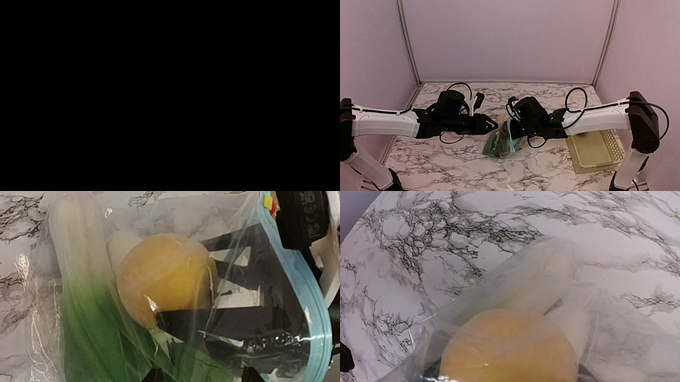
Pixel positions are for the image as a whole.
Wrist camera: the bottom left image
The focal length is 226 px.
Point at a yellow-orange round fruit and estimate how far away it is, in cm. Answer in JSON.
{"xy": [161, 276], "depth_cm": 13.9}
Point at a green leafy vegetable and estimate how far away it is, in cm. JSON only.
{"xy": [93, 337], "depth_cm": 15.5}
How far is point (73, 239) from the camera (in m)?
0.181
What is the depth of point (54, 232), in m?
0.181
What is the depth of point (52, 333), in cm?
17.9
